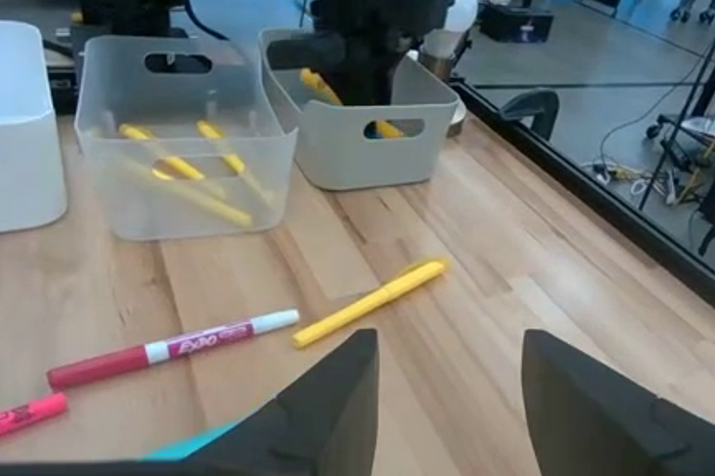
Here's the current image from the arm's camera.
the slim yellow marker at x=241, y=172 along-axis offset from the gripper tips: 0.273 m
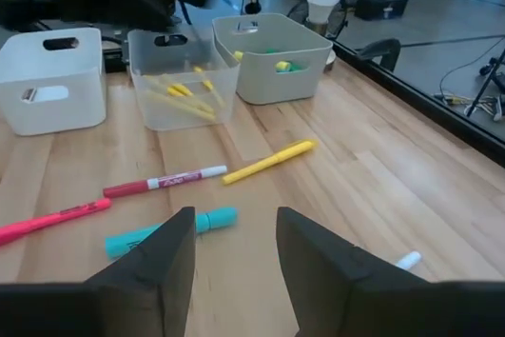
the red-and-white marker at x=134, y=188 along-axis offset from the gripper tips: 0.201 m
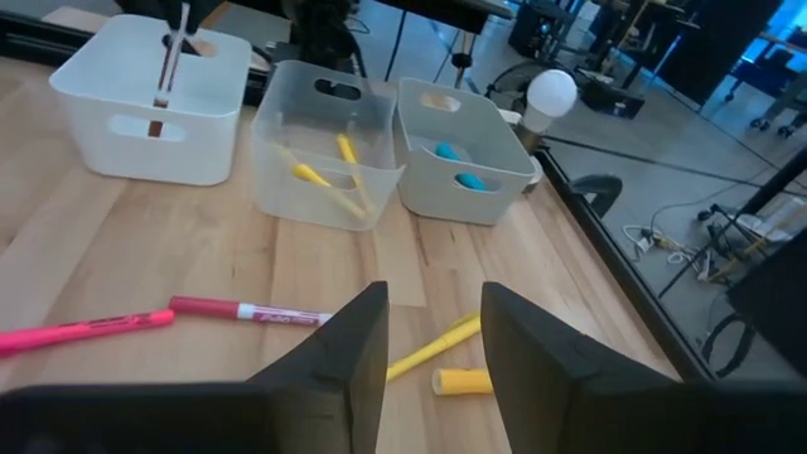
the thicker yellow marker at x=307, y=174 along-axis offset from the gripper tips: 0.258 m
